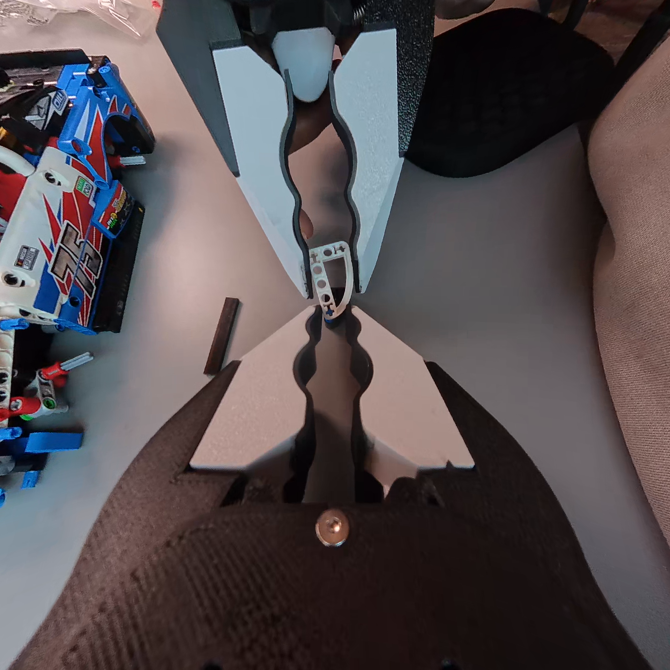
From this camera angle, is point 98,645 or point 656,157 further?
point 656,157

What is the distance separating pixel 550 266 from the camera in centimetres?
17.4

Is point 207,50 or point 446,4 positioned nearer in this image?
point 207,50

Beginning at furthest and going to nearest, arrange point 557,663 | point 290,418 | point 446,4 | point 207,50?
point 446,4, point 207,50, point 290,418, point 557,663

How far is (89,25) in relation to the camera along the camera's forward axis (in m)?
0.29

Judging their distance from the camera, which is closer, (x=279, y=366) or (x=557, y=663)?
(x=557, y=663)

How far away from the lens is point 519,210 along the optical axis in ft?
0.62

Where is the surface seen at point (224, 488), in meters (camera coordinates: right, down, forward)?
(-0.023, 0.032, 0.060)

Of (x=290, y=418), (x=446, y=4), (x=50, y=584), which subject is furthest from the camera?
(x=446, y=4)

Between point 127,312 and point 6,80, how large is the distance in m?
0.16

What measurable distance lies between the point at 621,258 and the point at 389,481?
16.4 centimetres

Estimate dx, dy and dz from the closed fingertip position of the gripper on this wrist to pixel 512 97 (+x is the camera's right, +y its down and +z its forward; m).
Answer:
(0.125, -0.152, 0.044)

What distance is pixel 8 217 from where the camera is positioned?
16.0 cm

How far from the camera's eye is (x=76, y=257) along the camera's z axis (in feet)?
0.51

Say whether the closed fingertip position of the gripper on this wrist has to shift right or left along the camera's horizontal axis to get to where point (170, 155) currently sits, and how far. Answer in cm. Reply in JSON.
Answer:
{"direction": "left", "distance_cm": 12.9}

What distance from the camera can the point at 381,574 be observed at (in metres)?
0.04

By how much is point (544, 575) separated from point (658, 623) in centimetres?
13.9

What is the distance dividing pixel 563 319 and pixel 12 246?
28.8cm

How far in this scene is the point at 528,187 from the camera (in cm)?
19.5

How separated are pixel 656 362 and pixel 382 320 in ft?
0.40

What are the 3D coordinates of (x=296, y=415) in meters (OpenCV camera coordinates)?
(-0.010, 0.022, 0.076)

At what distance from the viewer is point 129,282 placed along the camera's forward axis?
18.1cm

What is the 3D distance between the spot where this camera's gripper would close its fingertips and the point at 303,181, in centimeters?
11.3

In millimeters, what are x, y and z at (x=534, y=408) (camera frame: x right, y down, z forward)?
(103, 38, 145)

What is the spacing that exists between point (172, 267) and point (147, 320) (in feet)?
0.13

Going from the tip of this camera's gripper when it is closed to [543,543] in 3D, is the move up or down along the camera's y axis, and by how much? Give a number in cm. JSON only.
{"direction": "down", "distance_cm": 5.3}

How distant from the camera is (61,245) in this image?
0.492ft
